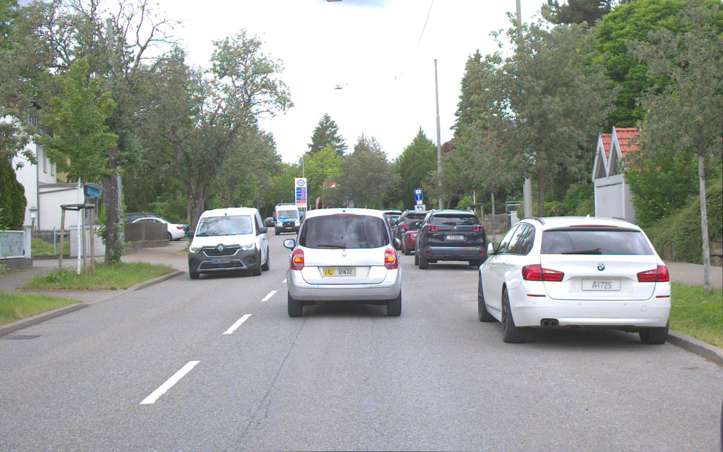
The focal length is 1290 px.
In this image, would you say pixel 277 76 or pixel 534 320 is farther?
pixel 277 76

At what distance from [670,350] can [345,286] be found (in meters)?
4.74

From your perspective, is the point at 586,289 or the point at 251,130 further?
the point at 251,130

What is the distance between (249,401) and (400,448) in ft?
8.08

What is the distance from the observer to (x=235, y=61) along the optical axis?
53.6 meters

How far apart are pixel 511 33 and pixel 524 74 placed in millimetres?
1497

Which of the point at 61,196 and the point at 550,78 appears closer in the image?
the point at 550,78

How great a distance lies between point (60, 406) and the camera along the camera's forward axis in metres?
10.8

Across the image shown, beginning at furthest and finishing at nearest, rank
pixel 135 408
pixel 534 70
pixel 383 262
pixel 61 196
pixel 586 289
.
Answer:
pixel 61 196 > pixel 534 70 > pixel 383 262 > pixel 586 289 > pixel 135 408

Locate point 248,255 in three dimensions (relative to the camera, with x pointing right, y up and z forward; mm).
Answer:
(-2813, -871, 32768)

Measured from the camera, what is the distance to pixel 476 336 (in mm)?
16109

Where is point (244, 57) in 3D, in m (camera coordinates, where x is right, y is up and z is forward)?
(-4.65, 6.62, 52.47)

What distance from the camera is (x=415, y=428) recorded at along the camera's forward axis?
9.23 m

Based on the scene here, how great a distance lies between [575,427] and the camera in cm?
928

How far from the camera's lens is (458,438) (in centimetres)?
889

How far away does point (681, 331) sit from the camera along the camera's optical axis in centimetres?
1597

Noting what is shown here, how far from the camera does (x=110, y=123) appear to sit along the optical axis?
29675 mm

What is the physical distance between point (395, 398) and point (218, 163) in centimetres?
4269

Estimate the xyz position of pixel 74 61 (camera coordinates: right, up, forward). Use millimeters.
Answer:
(-7533, 4214, 34175)

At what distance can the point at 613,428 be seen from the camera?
30.2 ft

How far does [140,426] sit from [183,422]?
1.04 feet

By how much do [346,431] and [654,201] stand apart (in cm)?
2924

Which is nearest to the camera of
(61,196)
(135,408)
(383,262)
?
(135,408)
